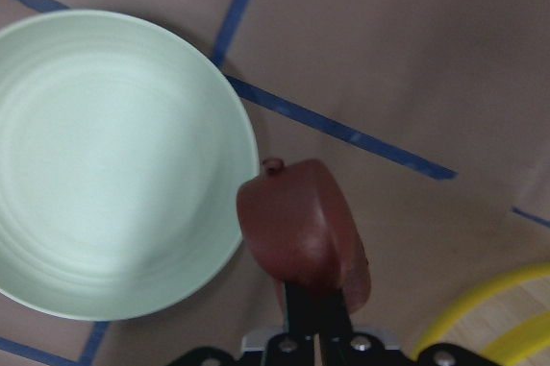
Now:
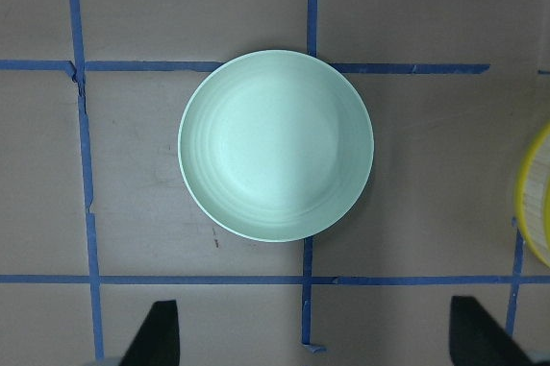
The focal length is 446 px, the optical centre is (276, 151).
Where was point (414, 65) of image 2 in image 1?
[357, 133]
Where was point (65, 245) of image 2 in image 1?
out of view
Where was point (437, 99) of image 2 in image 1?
[368, 192]
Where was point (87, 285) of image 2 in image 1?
out of view
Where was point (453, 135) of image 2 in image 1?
[368, 249]
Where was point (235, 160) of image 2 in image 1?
[37, 164]
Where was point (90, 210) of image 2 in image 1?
out of view
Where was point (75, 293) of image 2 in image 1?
out of view
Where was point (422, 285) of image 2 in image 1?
out of view
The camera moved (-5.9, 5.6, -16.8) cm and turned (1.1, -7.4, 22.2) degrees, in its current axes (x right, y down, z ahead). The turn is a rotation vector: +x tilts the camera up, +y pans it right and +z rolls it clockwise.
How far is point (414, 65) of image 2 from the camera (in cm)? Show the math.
In image 1: (357, 133)
Lens distortion: small
Corrected for the turn = (357, 133) rotated by (-1.1, 7.4, -22.2) degrees = (405, 100)
Parallax in y = 100 − 65 = 35 px
Pixels from centre = 100 − 151 = -51 px
Depth = (focal length × move down − pixels from centre × move ahead) ÷ parallax = (446 × 5.6 − (-51) × (-16.8)) ÷ 35 = (2497.6 − 856.8) ÷ 35 = 1640.8 ÷ 35 = 46.9 cm
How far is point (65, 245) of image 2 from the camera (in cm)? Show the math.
In image 1: out of view, so can't triangulate
Depth ≈ 50.0 cm
